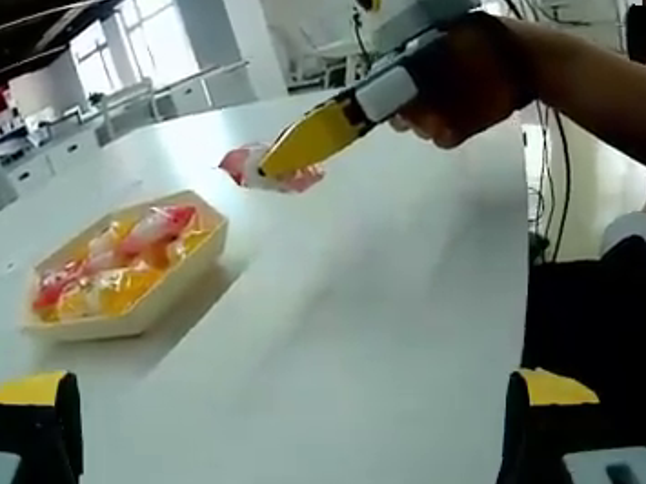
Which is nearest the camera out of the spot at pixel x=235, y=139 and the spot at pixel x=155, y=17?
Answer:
The spot at pixel x=235, y=139
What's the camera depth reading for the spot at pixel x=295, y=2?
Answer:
4.20m
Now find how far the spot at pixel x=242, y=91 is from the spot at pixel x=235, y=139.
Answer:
3.39m
